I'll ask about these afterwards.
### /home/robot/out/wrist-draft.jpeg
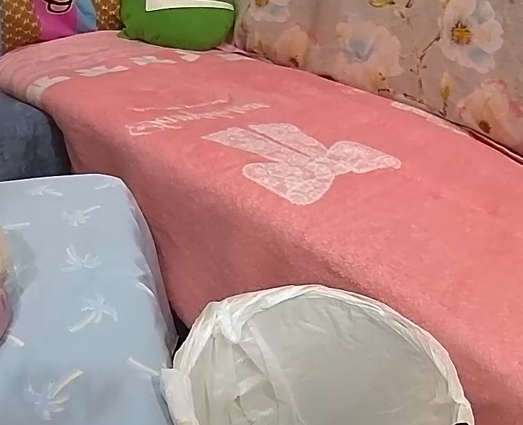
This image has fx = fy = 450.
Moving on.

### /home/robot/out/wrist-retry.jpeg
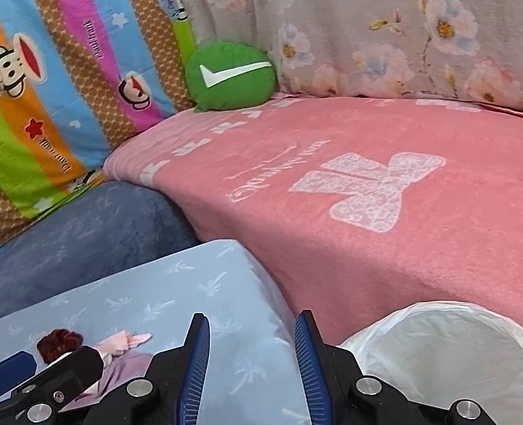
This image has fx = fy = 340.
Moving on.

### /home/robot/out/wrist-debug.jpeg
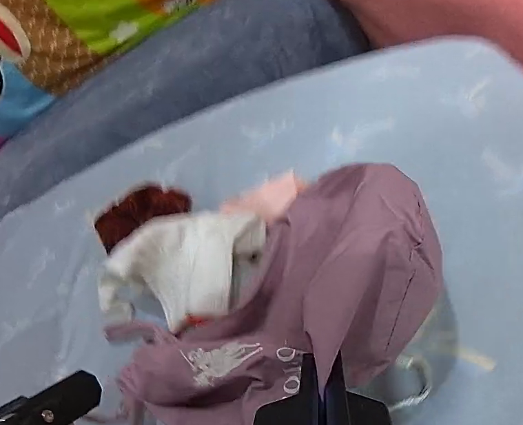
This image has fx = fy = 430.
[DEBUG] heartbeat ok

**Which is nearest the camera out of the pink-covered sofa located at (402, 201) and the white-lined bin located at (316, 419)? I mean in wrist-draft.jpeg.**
I'd say the white-lined bin.

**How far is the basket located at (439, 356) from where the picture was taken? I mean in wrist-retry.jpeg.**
It's about 14.5 inches away.

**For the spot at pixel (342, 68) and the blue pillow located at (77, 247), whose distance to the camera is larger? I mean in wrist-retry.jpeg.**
The spot at pixel (342, 68) is the farther one.

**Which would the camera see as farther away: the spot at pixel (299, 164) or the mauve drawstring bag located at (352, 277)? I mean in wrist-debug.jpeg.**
The spot at pixel (299, 164).

